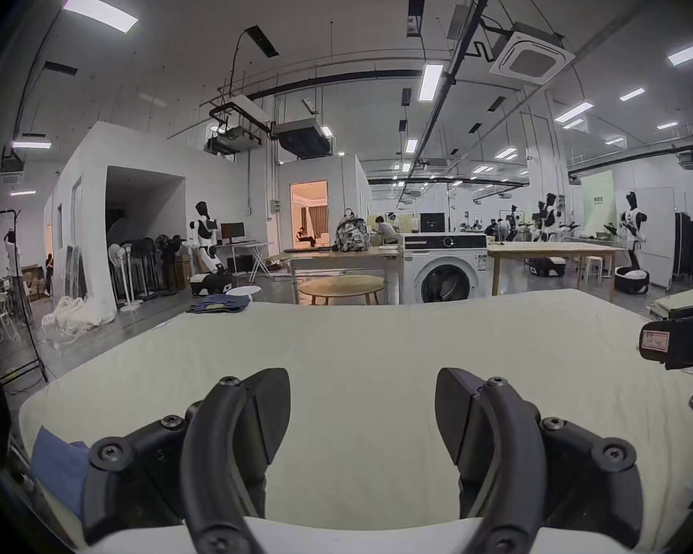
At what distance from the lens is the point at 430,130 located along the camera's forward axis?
5288 millimetres

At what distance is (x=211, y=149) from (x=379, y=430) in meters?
6.68

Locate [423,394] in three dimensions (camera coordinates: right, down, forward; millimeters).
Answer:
(156, 246, 421)

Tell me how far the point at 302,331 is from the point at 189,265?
467.2cm

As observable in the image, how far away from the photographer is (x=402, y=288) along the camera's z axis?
5.058 feet

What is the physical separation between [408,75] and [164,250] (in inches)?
218.39

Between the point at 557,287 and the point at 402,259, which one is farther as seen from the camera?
the point at 557,287

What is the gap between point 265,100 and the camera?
488.5 cm

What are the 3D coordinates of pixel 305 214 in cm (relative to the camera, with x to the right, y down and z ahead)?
(-129.7, -195.6, 696.4)

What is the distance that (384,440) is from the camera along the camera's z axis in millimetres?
319

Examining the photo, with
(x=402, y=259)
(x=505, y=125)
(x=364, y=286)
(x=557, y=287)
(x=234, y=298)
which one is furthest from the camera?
(x=505, y=125)

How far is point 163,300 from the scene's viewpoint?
3.22 m

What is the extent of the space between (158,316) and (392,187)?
8169 mm

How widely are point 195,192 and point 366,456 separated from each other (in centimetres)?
565.2

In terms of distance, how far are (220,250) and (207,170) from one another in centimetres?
198.9

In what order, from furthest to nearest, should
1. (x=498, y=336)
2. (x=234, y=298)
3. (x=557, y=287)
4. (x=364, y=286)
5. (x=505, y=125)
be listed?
(x=505, y=125) → (x=557, y=287) → (x=364, y=286) → (x=234, y=298) → (x=498, y=336)

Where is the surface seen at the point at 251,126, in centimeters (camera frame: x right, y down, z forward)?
(-265.4, -405.2, 508.6)

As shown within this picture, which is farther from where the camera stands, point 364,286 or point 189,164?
point 189,164

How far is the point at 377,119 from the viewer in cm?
714.5

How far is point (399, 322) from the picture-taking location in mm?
801

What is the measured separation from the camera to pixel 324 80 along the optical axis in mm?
3102

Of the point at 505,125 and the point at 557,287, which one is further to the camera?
the point at 505,125

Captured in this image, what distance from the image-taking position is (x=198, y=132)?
4.46 m
